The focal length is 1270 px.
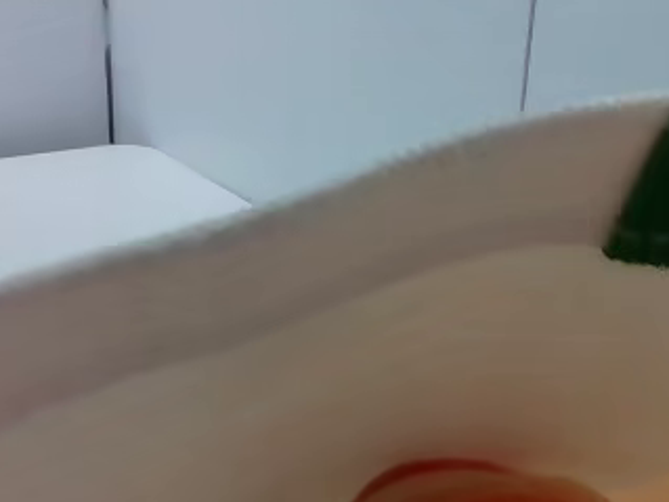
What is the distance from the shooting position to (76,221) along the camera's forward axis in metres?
0.711

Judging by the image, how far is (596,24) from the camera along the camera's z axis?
0.486 m

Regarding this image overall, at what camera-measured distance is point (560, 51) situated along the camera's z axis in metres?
0.504

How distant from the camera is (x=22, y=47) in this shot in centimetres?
81.5

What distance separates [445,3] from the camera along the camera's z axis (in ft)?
1.847

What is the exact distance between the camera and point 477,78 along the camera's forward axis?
0.551 m

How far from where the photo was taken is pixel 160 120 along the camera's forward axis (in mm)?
825

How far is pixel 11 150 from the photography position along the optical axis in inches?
32.88

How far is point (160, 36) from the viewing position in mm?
801
